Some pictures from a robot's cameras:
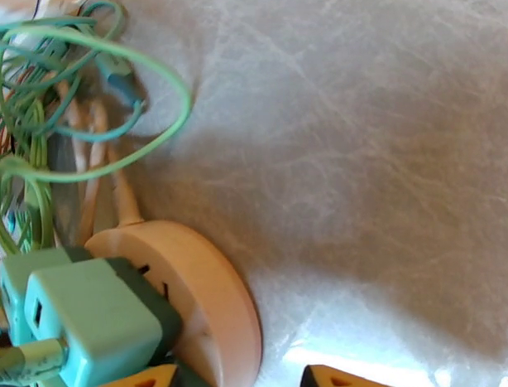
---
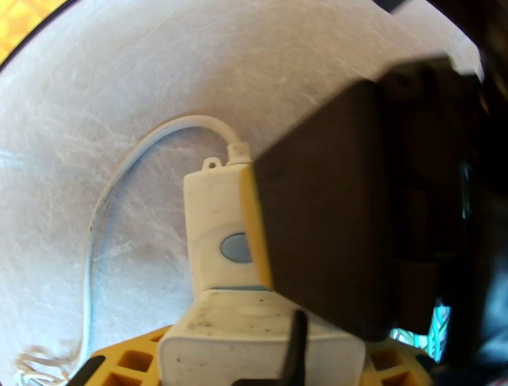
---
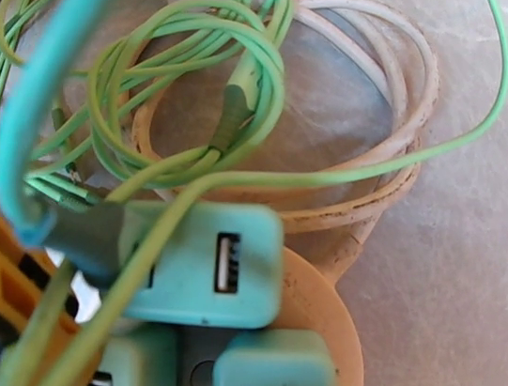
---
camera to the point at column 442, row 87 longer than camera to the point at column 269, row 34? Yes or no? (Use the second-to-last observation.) No
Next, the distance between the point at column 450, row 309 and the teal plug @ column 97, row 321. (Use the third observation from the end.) The 3D distance between the point at column 450, row 309 and the teal plug @ column 97, row 321 comes to 0.114 metres.
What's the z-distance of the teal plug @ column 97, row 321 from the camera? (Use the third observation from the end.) The teal plug @ column 97, row 321 is at a depth of 0.096 metres.
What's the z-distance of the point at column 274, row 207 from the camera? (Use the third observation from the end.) As far as I can tell, the point at column 274, row 207 is 0.124 metres from the camera.
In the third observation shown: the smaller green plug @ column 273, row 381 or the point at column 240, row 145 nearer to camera Between the smaller green plug @ column 273, row 381 and the point at column 240, row 145, the one more in the foreground is the smaller green plug @ column 273, row 381.
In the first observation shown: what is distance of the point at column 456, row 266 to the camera The depth at the point at column 456, row 266 is 0.095 metres.
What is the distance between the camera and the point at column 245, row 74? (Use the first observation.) The camera's distance to the point at column 245, row 74 comes out to 0.124 metres.
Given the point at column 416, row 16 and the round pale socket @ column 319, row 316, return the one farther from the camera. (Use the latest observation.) Of the two, the point at column 416, row 16 and the round pale socket @ column 319, row 316, the farther is the point at column 416, row 16.
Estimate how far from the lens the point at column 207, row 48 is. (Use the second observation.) From where the picture was taken, the point at column 207, row 48 is about 0.147 metres away.
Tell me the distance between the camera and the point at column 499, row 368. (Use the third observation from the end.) The point at column 499, row 368 has a depth from the camera of 0.087 metres.
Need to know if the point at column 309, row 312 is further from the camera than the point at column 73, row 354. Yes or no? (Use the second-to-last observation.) No
